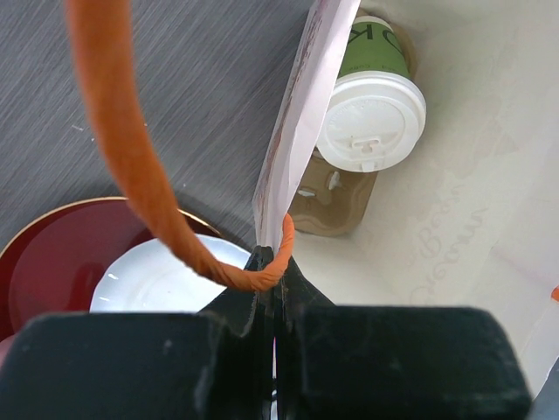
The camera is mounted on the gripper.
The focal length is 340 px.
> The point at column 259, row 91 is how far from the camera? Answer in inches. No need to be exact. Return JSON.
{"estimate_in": 14}
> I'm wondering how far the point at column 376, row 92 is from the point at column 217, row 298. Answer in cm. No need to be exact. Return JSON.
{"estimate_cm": 20}
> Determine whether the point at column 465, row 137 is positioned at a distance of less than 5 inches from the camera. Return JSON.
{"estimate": false}
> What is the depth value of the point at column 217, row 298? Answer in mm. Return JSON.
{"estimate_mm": 89}
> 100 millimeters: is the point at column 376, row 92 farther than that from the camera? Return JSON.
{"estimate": true}
